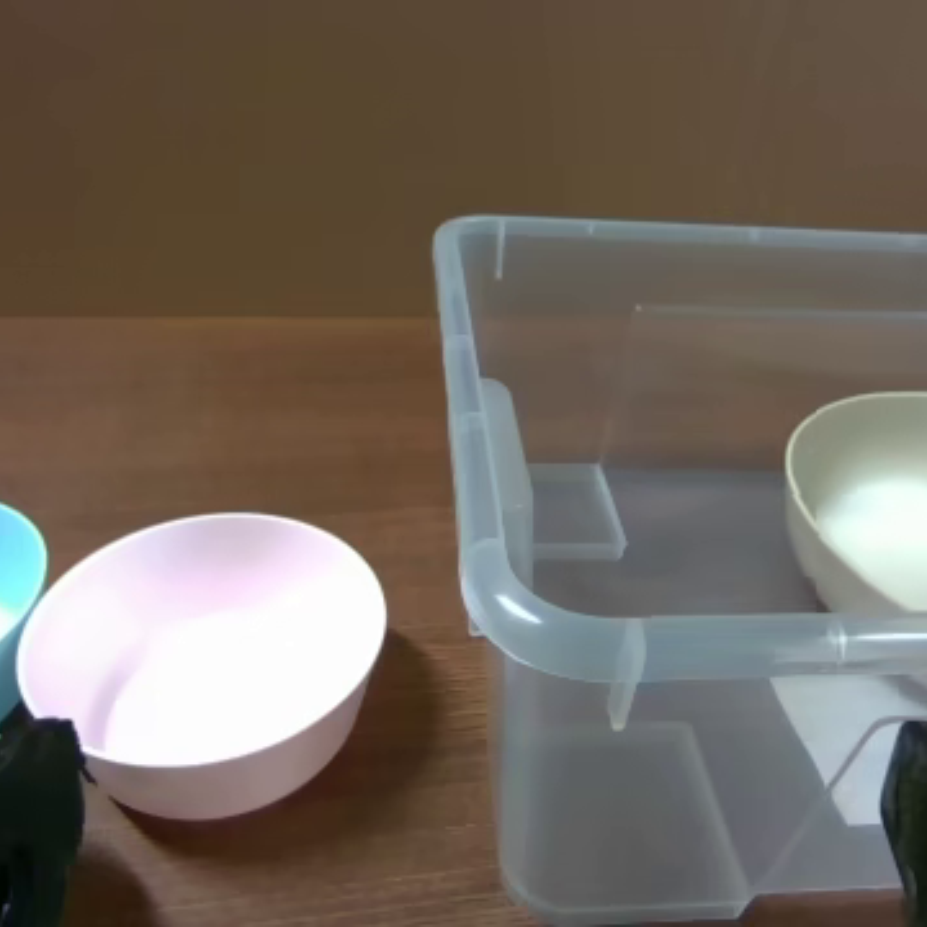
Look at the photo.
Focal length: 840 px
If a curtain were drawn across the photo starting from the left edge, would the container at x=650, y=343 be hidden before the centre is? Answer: no
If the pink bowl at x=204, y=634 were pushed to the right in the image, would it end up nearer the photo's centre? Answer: yes
